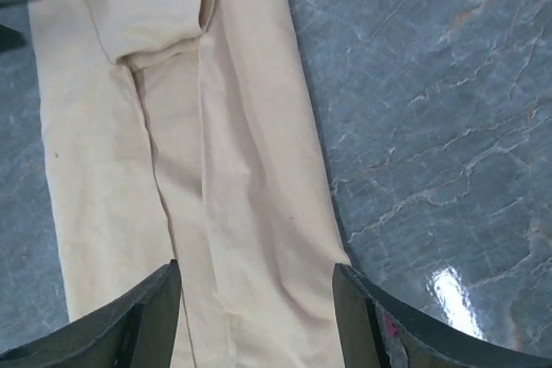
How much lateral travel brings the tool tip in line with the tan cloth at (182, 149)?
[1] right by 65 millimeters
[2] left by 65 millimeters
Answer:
[2]
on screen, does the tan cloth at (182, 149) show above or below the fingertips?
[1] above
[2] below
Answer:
[1]
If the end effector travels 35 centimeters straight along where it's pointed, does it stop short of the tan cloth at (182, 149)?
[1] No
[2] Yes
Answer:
[1]
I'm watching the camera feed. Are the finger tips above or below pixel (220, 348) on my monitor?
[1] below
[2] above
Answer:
[2]
